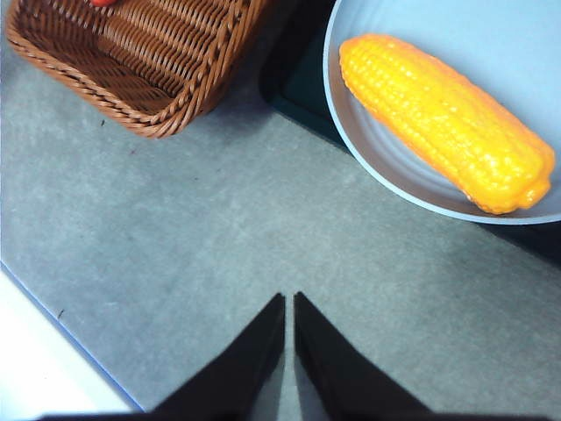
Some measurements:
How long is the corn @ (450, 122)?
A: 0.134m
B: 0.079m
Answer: A
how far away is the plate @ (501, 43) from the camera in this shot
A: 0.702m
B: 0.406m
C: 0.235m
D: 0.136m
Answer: C
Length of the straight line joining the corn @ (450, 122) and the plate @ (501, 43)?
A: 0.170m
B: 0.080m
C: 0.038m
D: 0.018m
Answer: B
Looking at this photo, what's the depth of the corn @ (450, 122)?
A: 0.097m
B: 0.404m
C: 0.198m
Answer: C
